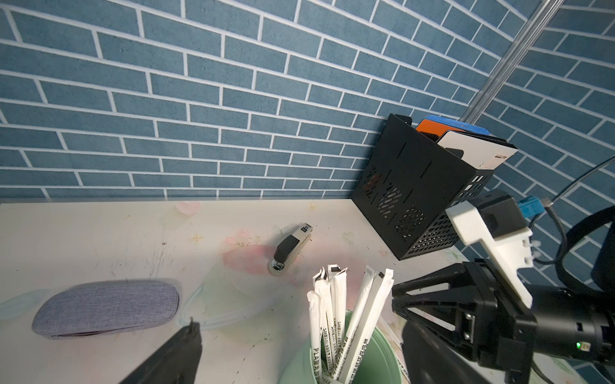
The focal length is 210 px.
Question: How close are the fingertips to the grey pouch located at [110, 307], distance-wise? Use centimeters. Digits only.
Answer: 35.4

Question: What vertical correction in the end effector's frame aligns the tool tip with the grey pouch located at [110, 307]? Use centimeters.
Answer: 17.0 down

